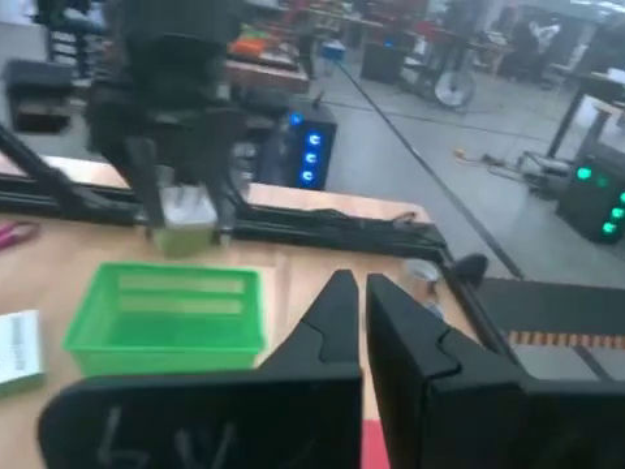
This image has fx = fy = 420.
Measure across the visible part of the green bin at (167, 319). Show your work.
True size ≈ 15.3 cm
Opposite edges: (72, 320), (261, 313)
Apparent size = sqrt((261 - 72)^2 + (320 - 313)^2) = 189 px
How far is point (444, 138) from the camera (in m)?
4.396
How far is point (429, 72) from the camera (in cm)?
438.3
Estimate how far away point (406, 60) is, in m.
4.364
